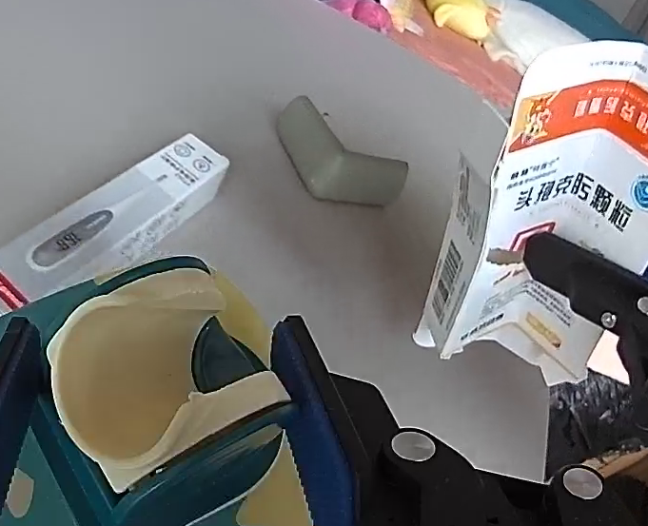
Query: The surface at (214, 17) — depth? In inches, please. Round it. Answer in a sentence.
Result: Along the camera's viewing axis, the surface at (214, 17) is 17 in out.
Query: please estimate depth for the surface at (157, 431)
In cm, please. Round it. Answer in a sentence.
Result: In this image, the depth of the surface at (157, 431) is roughly 9 cm.
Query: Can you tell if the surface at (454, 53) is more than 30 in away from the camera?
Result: yes
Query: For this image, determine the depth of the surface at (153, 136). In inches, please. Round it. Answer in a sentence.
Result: The camera is separated from the surface at (153, 136) by 12 in.
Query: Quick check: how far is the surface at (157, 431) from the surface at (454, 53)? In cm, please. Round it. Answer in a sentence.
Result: A straight line from the surface at (157, 431) to the surface at (454, 53) would be 148 cm long.
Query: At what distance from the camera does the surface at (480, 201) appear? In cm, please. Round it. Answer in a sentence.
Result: Looking through the camera, the surface at (480, 201) is about 17 cm away.
